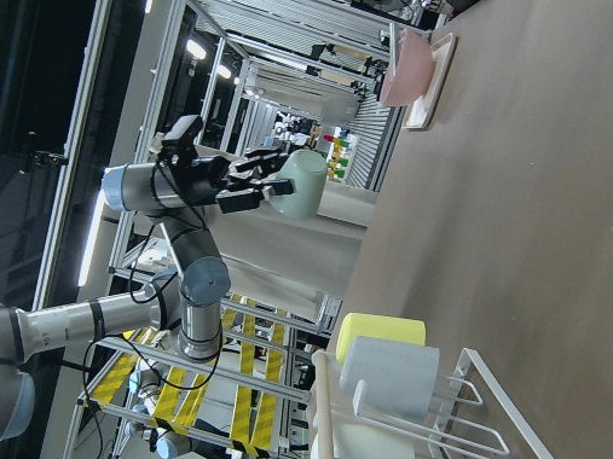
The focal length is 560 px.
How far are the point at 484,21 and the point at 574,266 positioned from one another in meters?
0.721

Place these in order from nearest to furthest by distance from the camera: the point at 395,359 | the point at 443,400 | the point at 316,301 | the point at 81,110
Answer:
the point at 395,359 → the point at 443,400 → the point at 81,110 → the point at 316,301

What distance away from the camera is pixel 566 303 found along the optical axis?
49.0cm

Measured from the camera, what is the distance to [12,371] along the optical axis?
1044 mm

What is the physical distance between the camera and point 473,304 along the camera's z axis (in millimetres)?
699

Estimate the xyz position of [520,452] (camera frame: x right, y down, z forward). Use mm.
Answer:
(186, 194, 483)

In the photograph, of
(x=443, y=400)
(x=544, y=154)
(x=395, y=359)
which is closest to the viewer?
(x=395, y=359)

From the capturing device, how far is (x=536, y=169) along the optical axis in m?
0.638

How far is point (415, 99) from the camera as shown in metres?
1.439

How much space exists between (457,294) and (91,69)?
126.8 cm

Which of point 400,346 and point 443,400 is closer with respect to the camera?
point 400,346

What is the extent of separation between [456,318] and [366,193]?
1509 mm

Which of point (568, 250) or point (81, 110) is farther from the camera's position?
point (81, 110)

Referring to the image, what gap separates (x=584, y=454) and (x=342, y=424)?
0.217 meters

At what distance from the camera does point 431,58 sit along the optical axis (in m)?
1.384

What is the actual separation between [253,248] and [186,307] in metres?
1.313

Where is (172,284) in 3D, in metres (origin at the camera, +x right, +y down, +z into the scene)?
(-0.288, 0.118, 1.200)

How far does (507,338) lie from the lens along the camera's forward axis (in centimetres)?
58.1

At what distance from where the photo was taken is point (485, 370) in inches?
23.47

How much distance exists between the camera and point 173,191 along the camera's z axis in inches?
33.44

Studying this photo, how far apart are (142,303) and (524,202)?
851 mm

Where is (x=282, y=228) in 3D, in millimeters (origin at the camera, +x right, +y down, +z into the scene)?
(-98, -2, 2264)

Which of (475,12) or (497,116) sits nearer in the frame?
(497,116)
